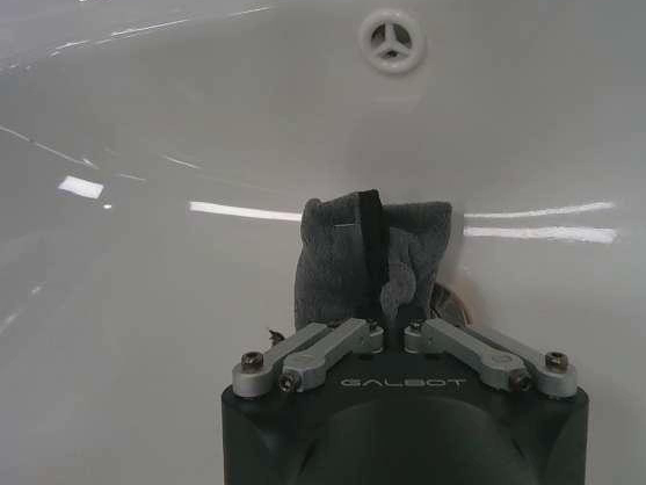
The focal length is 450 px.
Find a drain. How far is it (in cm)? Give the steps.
Pixel: (390, 37)
Opposite edges: (391, 9), (391, 73)
Size in the image = 73 − 9 = 64 px
Actual size ≈ 2.6 cm
Depth = focal length × actual size / size in the image = 450 × 2.6 / 64 = 18.3 cm
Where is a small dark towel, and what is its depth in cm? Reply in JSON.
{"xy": [369, 259], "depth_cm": 18.3}
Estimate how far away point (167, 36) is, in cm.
22.2
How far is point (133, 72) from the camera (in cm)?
24.0
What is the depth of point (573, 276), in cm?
18.6
